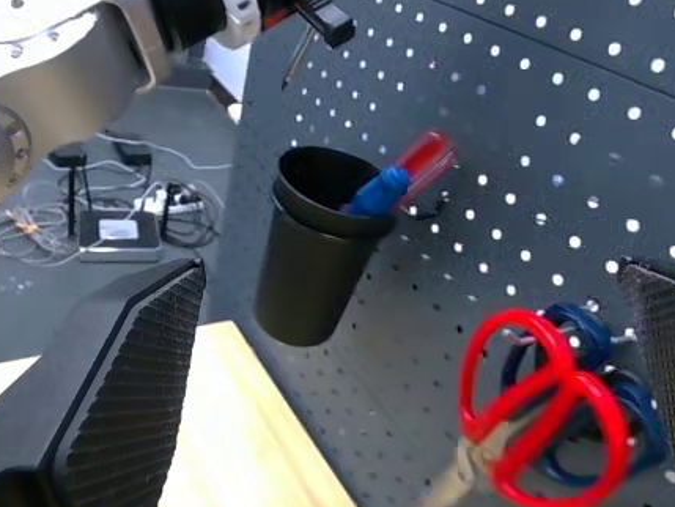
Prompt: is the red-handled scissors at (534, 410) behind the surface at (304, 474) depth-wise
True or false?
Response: false

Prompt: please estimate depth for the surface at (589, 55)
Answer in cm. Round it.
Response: 28

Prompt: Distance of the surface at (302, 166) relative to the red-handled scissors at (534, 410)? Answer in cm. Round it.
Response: 20

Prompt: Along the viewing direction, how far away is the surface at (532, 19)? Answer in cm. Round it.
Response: 31

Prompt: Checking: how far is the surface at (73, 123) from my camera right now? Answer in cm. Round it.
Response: 22

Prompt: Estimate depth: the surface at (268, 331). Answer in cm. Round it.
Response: 42

